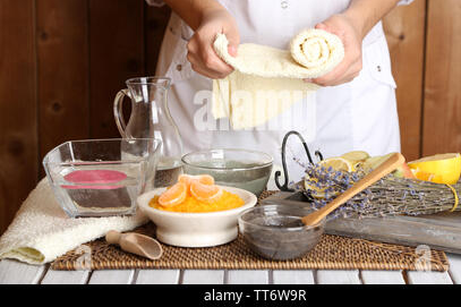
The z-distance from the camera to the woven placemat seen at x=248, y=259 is 97.9 cm.
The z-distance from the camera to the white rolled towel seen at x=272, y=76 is 122.6 cm.
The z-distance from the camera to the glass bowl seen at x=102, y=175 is 104.1 cm.
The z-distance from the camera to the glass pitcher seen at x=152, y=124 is 116.6 cm.
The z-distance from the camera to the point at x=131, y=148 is 114.3 cm.
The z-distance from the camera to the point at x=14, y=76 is 181.6 cm.
